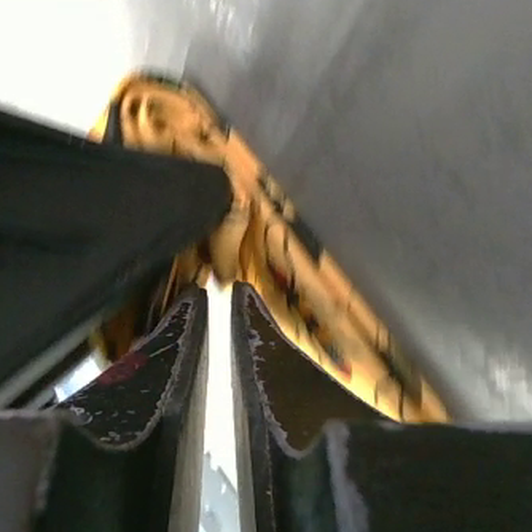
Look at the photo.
the fabric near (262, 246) depth value: 5.4 in
